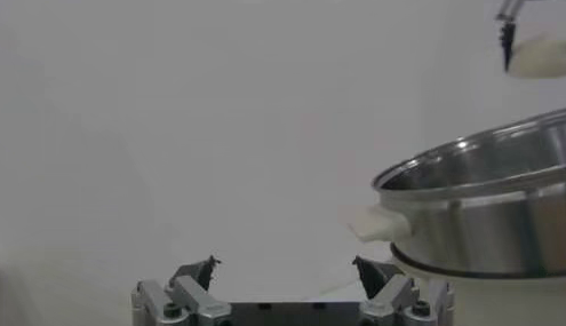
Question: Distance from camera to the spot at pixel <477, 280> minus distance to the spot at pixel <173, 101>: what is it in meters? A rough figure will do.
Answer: -0.35

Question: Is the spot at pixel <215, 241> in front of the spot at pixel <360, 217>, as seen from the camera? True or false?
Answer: False

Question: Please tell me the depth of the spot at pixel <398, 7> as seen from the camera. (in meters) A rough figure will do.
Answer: 0.67

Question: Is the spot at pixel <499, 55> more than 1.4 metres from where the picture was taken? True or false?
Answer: False

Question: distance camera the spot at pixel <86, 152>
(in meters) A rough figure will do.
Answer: 0.63

